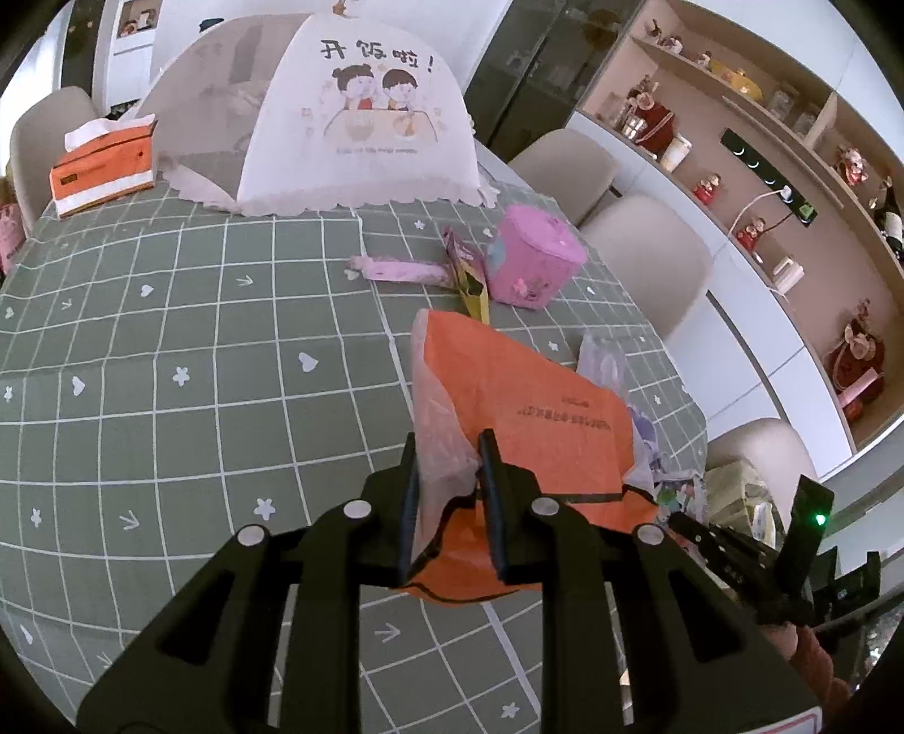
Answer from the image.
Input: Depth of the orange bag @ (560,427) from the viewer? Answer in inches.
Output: 5.5 inches.
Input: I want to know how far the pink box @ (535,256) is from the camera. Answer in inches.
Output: 12.2 inches.
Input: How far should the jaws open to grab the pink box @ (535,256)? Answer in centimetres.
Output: 8.8 centimetres.
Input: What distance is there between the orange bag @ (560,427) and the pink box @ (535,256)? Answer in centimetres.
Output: 21.4 centimetres.
